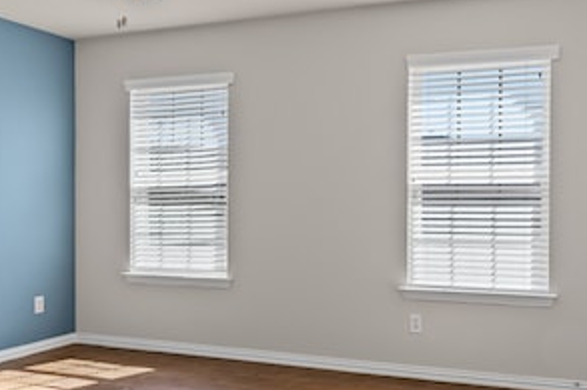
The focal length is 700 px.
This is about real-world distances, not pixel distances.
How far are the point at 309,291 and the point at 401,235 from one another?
2.65 ft

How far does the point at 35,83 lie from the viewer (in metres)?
5.64

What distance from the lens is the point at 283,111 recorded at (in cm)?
514

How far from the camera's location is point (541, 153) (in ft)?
14.2

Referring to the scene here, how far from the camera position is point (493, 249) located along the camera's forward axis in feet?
14.7

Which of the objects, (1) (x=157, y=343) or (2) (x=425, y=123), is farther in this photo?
(1) (x=157, y=343)

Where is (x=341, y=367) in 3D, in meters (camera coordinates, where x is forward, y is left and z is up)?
(4.95, -0.35, -1.20)

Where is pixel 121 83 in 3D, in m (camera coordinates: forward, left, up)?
(5.83, 1.41, 0.93)

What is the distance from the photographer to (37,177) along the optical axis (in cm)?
570

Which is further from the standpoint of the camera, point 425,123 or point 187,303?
point 187,303

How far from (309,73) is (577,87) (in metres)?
1.86

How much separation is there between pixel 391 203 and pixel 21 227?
9.47 ft

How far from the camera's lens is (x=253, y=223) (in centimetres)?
527

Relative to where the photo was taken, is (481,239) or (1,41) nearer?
(481,239)

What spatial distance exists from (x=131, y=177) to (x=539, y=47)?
3.36m

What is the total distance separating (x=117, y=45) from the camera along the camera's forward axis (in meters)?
5.83

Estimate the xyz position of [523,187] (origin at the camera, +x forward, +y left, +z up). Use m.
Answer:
(4.38, -1.48, 0.05)

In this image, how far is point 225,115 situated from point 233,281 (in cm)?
127

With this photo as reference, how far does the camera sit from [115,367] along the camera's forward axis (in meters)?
5.16

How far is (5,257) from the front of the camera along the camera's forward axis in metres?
5.42

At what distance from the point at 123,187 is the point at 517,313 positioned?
129 inches
